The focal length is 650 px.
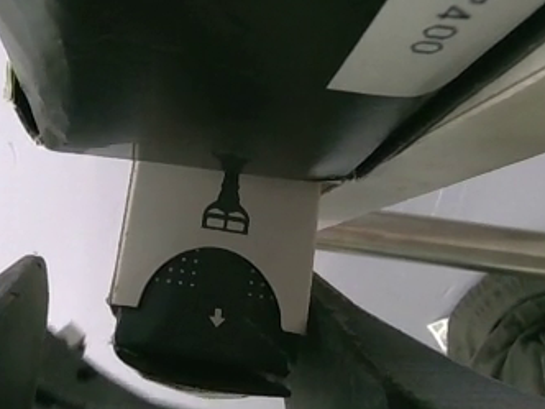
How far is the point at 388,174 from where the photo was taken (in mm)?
103

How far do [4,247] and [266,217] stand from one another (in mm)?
562

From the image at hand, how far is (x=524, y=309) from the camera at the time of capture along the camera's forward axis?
609 mm

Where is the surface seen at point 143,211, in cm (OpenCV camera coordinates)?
(-2.1, 0.1, 10.4)

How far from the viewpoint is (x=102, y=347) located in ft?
2.140

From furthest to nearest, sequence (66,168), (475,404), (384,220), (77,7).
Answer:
1. (66,168)
2. (384,220)
3. (475,404)
4. (77,7)

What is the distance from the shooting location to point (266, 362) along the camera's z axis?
0.107 m

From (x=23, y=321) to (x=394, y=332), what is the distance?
0.221 ft

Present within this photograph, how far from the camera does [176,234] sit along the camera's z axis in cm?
10.6

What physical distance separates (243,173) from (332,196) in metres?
0.029

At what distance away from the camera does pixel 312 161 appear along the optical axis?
0.297 feet

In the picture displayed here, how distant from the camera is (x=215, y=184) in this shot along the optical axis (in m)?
0.105

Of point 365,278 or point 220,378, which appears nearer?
point 220,378

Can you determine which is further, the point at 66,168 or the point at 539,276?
the point at 66,168

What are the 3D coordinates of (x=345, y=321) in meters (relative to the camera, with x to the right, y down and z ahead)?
(0.011, 0.018, 0.105)

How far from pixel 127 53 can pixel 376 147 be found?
0.036 metres

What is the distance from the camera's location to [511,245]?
0.349 metres

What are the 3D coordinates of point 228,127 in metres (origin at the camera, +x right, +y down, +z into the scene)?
(-0.005, -0.009, 0.078)

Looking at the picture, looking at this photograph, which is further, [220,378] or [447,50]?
[220,378]

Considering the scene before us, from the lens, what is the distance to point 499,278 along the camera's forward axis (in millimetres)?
656

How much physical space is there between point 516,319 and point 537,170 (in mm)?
142

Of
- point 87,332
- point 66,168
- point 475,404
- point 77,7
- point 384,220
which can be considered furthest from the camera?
point 87,332

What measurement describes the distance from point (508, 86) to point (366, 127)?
0.055ft
